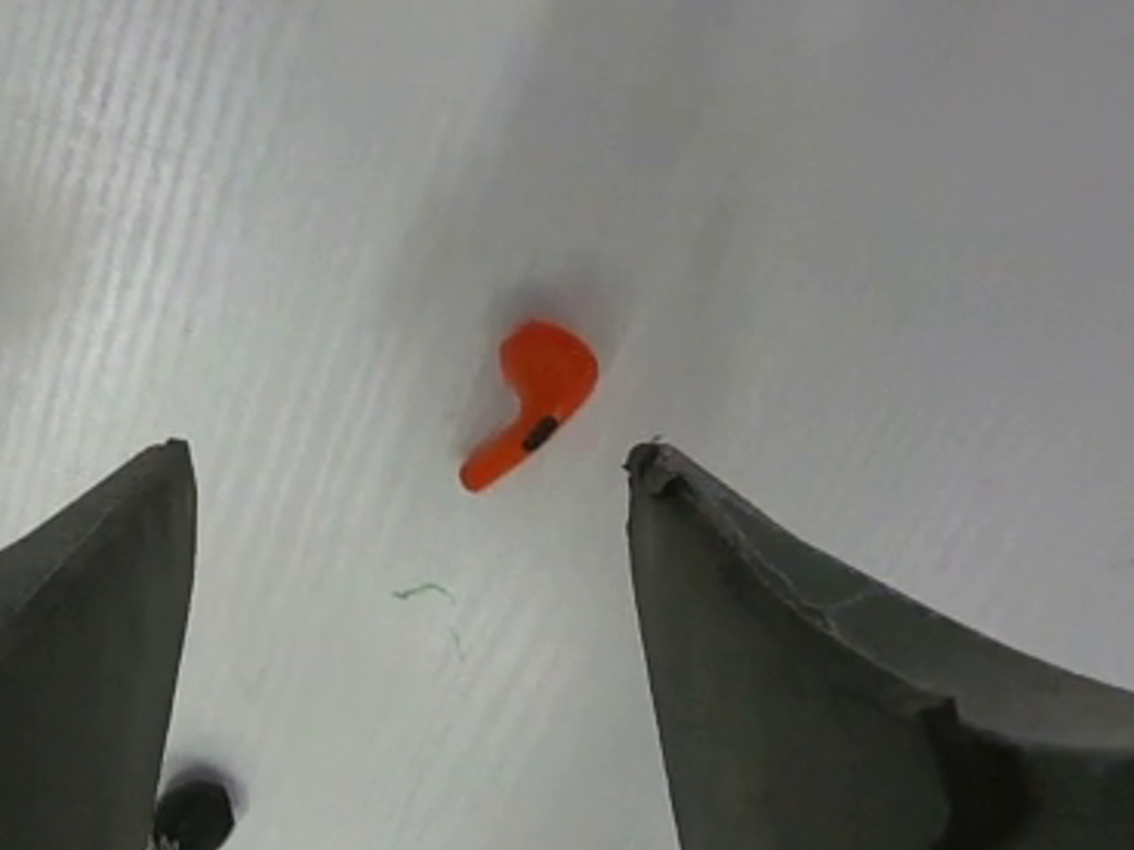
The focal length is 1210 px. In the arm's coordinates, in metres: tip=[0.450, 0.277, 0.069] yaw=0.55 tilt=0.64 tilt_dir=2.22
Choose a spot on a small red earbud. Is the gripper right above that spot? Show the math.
Small red earbud: pixel (543, 361)
Where the gripper would land: (437, 352)
Error right in the picture ≈ 0.018 m
Error up in the picture ≈ 0.001 m
Picture right, in the arm's axes = (cos(yaw), sin(yaw)) = (cos(0.55), sin(0.55)) = (0.853, 0.523)
Picture up, in the arm's axes = (-sin(yaw), cos(yaw)) = (-0.523, 0.853)
Move = error right × picture right + error up × picture up = 0.018 × (0.853, 0.523) + 0.001 × (-0.523, 0.853) = (0.015, 0.010) m
Goal = tip + move = (0.450, 0.277) + (0.015, 0.010) = (0.465, 0.287) m
Length of the move = √(0.015² + 0.010²) = 0.018 m
Lined up (within 0.02 m)? 0.018 < 0.02, so yes
